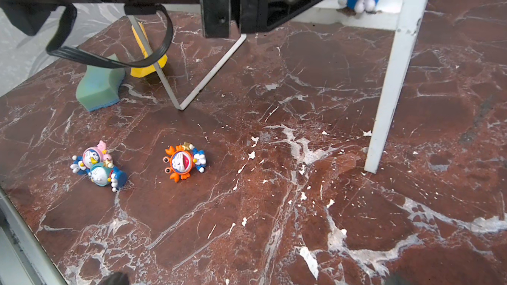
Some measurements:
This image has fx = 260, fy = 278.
A horizontal line sweeps down the photo from the top edge. Which of the orange crab-costume figurine or the green sponge does it touch first?

The green sponge

Shifting the gripper to the camera's right: is that moving closer to the orange crab-costume figurine?

No

If the robot exchanged the positions of the orange crab-costume figurine and the green sponge, would the green sponge appear on the right or left of the orange crab-costume figurine?

Right

If the green sponge were pushed directly away from the centre of the photo, which way would it move in the image, left or right?

Left

If a loop walks image rows from top to bottom, which of the orange crab-costume figurine or the green sponge does it hit first?

The green sponge

